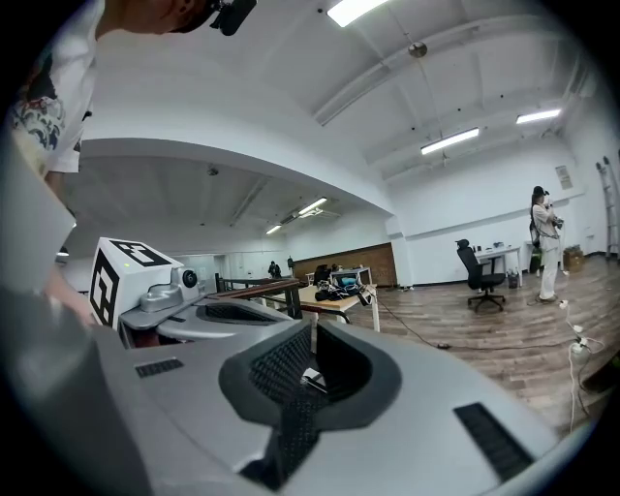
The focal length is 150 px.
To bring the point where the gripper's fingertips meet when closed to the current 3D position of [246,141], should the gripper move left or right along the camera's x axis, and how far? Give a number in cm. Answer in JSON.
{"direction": "left", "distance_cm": 61.3}

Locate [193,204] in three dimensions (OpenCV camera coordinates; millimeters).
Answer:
(-4024, -1463, 4010)

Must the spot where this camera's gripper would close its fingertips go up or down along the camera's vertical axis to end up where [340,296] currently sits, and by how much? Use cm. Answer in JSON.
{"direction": "down", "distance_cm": 42.3}

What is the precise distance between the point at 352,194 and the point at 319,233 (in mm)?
3904

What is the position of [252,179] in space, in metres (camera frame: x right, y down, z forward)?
(-1.594, -1.822, 3.504)

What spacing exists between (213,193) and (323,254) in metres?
4.57

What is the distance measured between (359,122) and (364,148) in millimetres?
774

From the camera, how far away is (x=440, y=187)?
2.92 m

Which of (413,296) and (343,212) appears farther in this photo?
(343,212)

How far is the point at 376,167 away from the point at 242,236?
586.1 centimetres

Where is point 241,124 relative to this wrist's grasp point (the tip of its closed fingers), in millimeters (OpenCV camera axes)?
(-691, -1278, 992)

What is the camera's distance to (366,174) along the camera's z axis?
2902 millimetres

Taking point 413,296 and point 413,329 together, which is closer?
point 413,329

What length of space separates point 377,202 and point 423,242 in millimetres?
1927

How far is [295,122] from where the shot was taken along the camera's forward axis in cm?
163.0

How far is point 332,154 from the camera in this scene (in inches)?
82.43

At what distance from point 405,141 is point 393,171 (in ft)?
3.71

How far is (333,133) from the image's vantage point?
7.470ft

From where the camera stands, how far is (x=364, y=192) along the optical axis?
261.6 centimetres

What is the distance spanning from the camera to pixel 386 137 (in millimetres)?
2479

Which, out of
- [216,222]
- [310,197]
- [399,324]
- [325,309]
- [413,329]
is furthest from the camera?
[216,222]

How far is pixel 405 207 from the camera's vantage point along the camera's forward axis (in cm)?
369.6

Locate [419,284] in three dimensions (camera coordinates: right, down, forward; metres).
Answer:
(3.100, 1.046, 3.569)

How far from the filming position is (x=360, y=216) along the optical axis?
189.67 inches

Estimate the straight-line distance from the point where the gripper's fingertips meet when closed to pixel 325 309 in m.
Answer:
0.85

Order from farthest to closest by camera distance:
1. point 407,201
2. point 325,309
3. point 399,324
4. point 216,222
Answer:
point 216,222 → point 407,201 → point 399,324 → point 325,309

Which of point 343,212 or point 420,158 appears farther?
point 343,212
